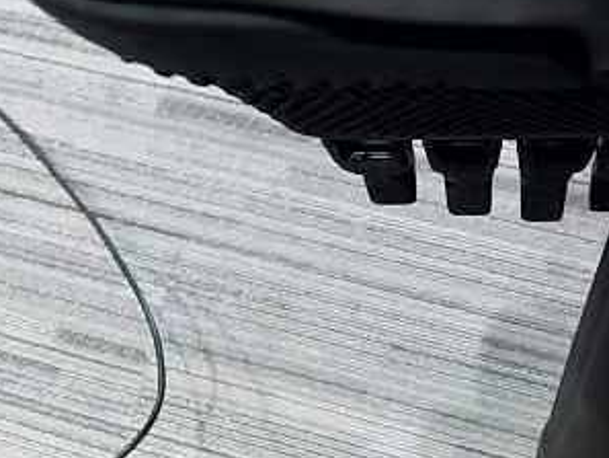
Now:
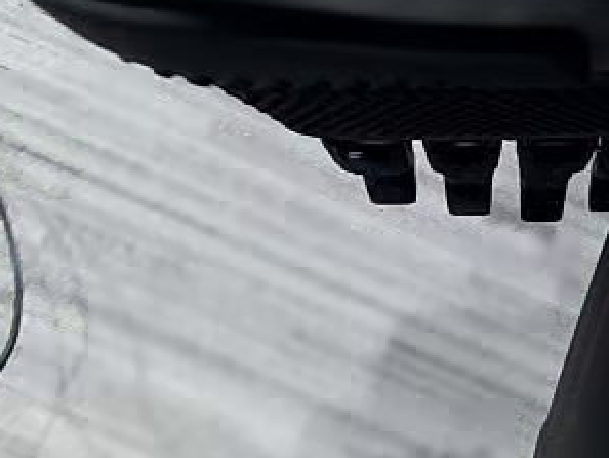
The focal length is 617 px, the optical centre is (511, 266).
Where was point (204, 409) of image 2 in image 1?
[325, 429]
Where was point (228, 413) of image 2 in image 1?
[347, 429]
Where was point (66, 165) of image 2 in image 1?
[171, 230]
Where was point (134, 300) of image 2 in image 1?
[249, 340]
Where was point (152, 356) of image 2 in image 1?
[273, 387]
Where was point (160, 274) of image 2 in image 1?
[267, 313]
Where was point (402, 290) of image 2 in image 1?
[484, 291]
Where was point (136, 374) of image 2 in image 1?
[262, 406]
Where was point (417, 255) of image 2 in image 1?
[491, 256]
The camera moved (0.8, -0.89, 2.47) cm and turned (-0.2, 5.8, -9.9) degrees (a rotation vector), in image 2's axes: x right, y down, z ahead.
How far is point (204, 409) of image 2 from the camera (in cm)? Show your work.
In image 1: (325, 429)
Lens distortion: small
Without the rotation = (325, 429) rotated by (0.2, -5.8, 9.9) degrees = (228, 392)
Disparity in x = 228 - 204 = 24 px
Pixels from centre = 228 - 511 = -283 px
Depth = (focal length * move right - pixels from centre * move ahead) / disparity = (617 * 0.8 - (-283) * 2.47) / 24 = (493.6 - (-699.01)) / 24 = 1192.61 / 24 = 49.7 cm
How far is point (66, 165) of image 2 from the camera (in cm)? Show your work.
In image 1: (171, 230)
Lens distortion: small
Without the rotation = (171, 230) rotated by (0.2, -5.8, 9.9) degrees = (97, 158)
Disparity in x = 97 - 66 = 31 px
Pixels from centre = 97 - 511 = -414 px
Depth = (focal length * move right - pixels from centre * move ahead) / disparity = (617 * 0.8 - (-414) * 2.47) / 31 = (493.6 - (-1022.58)) / 31 = 1516.18 / 31 = 48.9 cm
